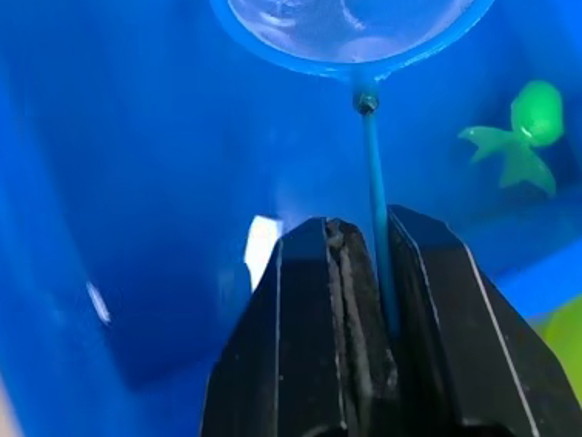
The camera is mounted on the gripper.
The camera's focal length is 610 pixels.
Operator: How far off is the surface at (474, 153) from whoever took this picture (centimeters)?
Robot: 19.4
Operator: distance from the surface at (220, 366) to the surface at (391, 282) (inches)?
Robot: 1.0
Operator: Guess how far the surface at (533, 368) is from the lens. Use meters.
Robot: 0.062
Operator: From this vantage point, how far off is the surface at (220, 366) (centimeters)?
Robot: 6.3
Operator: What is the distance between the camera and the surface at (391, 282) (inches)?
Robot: 3.1
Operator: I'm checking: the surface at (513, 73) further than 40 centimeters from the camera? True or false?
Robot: False.
